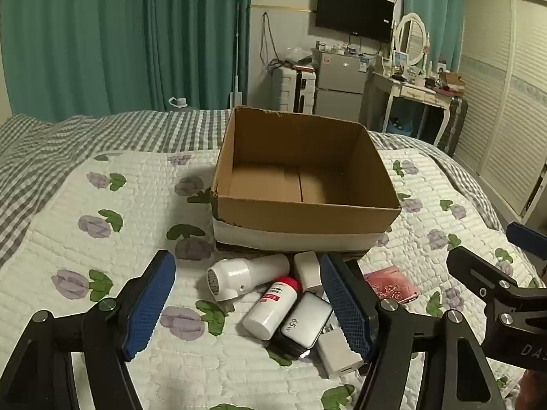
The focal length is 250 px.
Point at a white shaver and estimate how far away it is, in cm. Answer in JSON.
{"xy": [244, 276], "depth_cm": 25.9}
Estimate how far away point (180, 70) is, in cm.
206.7
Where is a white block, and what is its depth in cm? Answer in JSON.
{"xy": [307, 270], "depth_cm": 27.9}
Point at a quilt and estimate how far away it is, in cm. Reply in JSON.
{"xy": [53, 237], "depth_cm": 23.7}
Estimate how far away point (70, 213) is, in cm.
28.1
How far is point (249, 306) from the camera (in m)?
0.266
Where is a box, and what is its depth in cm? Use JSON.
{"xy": [307, 211], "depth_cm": 24.8}
